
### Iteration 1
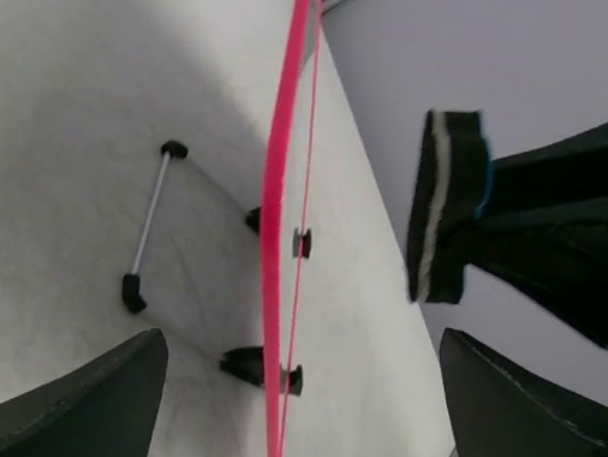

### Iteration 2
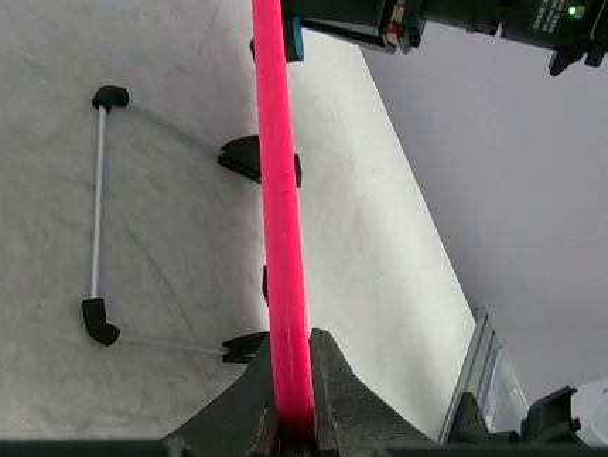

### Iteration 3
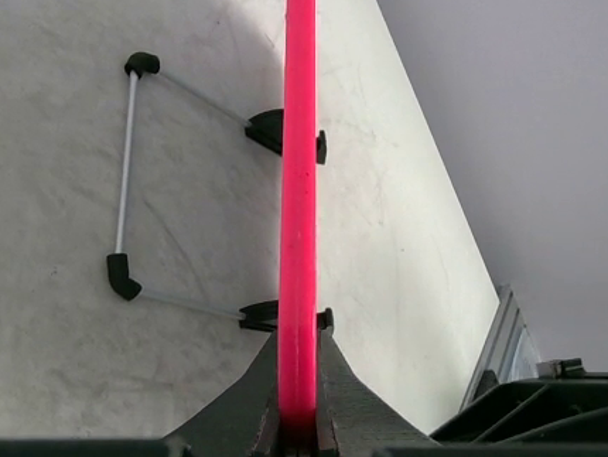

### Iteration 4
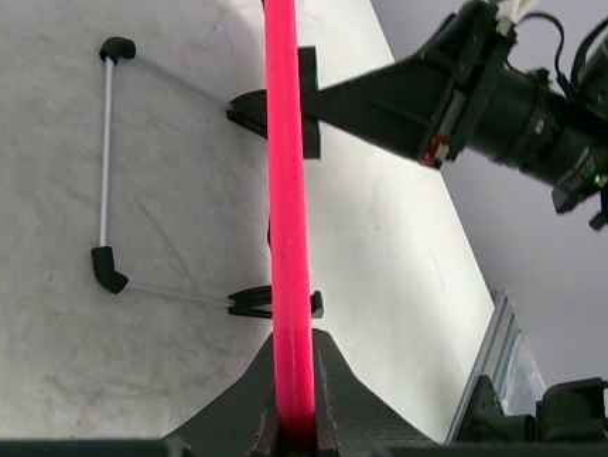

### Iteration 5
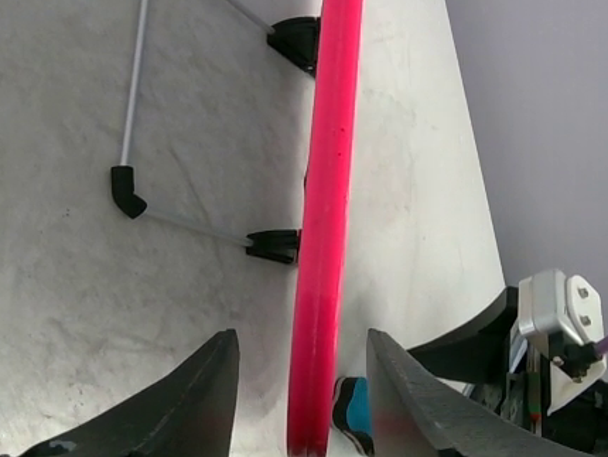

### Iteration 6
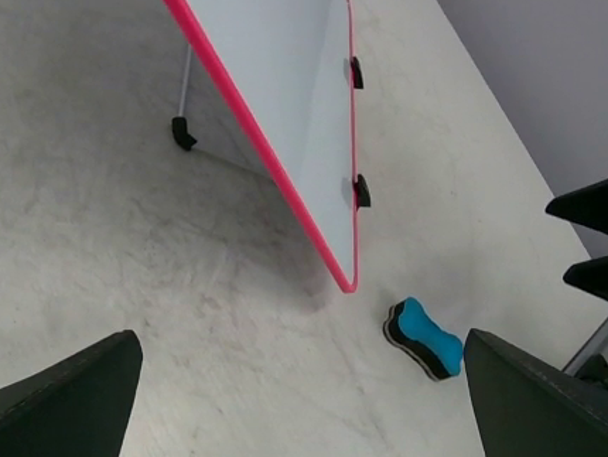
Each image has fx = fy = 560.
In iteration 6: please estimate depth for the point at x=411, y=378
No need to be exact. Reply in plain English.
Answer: Somewhere near 17 inches.
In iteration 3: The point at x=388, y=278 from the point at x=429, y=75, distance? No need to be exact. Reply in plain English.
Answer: Roughly 14 inches.
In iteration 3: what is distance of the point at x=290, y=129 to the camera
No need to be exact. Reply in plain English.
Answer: Around 4 inches.
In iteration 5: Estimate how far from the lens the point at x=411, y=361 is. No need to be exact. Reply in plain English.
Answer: 5 inches, roughly.
